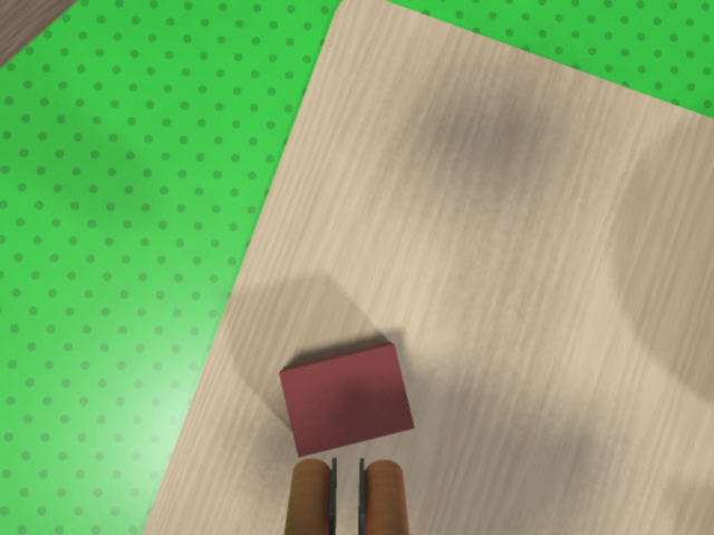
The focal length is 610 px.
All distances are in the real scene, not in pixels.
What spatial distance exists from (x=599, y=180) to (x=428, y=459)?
122 millimetres

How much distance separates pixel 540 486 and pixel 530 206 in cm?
10.2

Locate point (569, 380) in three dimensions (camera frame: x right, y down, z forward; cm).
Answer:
(7.8, 4.2, 22.3)

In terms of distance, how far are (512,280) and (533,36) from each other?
94 mm

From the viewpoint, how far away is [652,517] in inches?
8.68

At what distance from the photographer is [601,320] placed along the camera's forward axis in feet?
0.737

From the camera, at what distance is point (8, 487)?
215 millimetres

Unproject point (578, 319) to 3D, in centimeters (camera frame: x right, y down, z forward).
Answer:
(8.2, 1.9, 22.4)

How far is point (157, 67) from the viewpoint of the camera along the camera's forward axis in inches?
8.92

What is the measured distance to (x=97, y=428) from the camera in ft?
0.712

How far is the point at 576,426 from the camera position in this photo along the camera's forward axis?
0.728 feet

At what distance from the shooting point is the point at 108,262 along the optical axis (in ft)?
0.726

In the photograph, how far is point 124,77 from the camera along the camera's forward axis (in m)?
0.226

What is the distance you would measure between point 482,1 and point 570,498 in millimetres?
188

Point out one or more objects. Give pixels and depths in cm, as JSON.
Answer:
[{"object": "block", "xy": [346, 398], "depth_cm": 19.8}]
